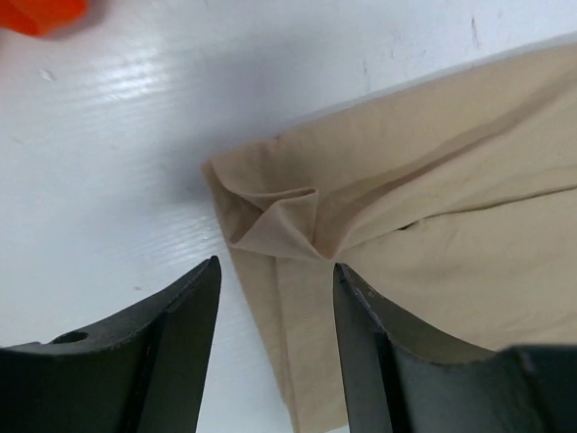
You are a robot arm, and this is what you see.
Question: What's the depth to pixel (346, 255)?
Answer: 23.2 cm

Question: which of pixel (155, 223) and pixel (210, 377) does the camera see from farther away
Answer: pixel (210, 377)

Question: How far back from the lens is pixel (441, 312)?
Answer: 26.3 cm

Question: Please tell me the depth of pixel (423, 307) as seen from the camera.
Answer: 25.8 cm

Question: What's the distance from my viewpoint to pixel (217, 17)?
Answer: 18.1 cm

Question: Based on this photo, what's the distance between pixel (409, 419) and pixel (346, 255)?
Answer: 17.4 cm

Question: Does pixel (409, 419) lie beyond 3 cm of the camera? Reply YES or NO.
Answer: YES

